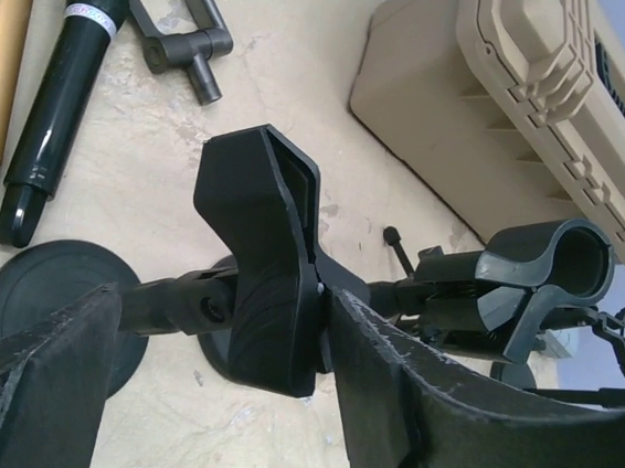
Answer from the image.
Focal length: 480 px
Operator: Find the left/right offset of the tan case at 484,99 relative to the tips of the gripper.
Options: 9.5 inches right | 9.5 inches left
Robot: 9.5 inches right
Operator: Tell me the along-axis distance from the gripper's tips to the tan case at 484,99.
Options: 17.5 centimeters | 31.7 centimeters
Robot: 31.7 centimeters
